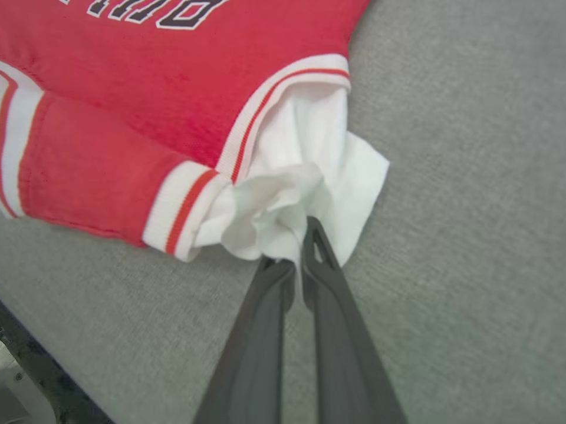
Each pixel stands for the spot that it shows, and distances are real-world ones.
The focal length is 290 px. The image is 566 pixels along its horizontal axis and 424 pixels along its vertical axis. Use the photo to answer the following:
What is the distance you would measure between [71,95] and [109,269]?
0.105 meters

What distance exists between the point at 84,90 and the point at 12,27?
0.246 feet

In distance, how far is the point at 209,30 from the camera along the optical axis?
0.554 ft

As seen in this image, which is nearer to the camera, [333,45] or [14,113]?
[14,113]

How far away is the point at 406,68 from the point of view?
0.522 feet

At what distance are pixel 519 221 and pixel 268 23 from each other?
169mm

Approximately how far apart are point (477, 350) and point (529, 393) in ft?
0.088

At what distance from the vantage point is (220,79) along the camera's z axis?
158mm

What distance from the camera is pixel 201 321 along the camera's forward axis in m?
0.127

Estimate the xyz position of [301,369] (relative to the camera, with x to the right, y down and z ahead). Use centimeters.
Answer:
(0.8, 6.4, 11.7)

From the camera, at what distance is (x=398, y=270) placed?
12.6cm

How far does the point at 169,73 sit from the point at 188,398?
165 mm

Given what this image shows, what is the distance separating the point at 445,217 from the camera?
13.2cm

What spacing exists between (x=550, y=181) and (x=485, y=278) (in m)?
0.066

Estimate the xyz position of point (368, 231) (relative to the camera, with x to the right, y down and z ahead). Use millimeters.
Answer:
(39, 9, 131)

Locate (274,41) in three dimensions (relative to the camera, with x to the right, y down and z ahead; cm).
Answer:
(-0.5, -9.5, 15.8)

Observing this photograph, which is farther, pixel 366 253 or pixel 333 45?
pixel 333 45

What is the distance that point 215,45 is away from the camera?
0.165 meters

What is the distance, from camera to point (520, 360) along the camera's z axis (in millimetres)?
113

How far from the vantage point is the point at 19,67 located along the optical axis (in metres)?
0.167

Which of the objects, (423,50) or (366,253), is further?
(423,50)
